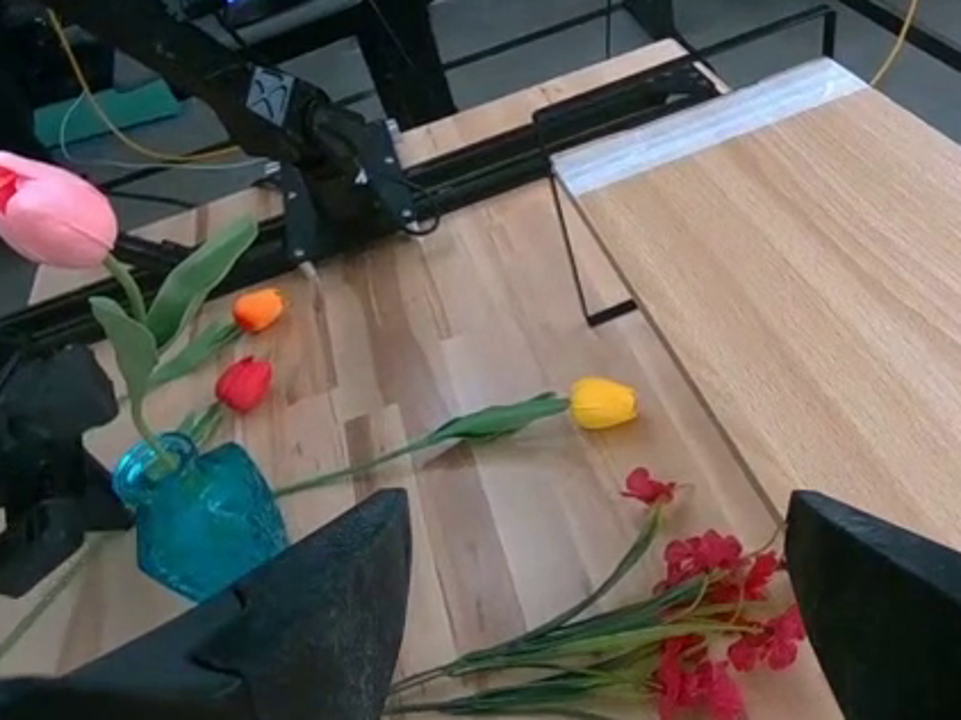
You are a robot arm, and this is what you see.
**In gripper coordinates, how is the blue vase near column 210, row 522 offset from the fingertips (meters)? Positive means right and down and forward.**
[-0.196, 0.159, 0.264]

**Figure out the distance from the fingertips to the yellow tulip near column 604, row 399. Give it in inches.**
15.1

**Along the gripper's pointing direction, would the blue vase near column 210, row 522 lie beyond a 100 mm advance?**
yep

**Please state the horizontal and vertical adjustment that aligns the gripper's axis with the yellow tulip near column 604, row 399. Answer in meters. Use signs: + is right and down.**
[0.031, 0.123]

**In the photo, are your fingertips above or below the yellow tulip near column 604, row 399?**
below

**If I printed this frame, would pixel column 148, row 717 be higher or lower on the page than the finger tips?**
lower

